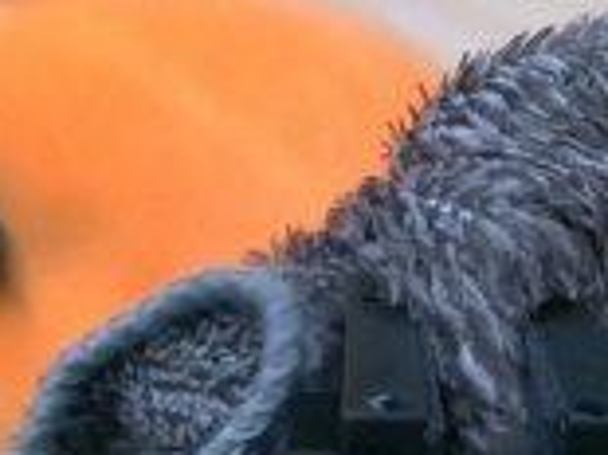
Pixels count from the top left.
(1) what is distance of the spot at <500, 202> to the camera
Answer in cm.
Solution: Its depth is about 9.1 cm.
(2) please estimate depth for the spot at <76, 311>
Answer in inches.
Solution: Somewhere near 5.2 in.
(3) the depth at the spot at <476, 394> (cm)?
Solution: It's 8.2 cm away.
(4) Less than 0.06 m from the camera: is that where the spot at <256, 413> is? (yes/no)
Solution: No.
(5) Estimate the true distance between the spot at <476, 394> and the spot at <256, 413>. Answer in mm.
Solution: 24 mm or so.
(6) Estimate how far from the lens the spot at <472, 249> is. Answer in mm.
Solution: 89 mm, roughly.
